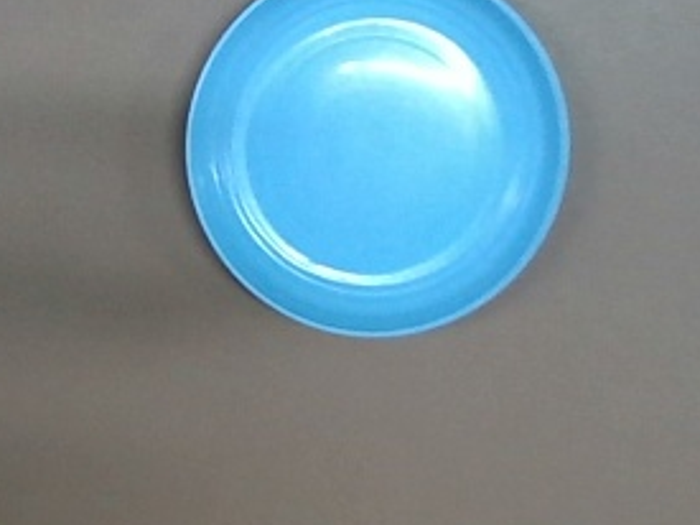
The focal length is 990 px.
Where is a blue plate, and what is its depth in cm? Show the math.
Location: (380, 126)
Opposite edges: (187, 146), (568, 146)
Span in pixels = 568 − 187 = 381 px
Real span ≈ 19.6 cm
Depth = focal length × real span / span in pixels = 990 × 19.6 / 381 = 50.9 cm
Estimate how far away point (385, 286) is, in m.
0.54
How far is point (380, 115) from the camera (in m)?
0.52
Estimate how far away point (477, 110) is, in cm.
52.1
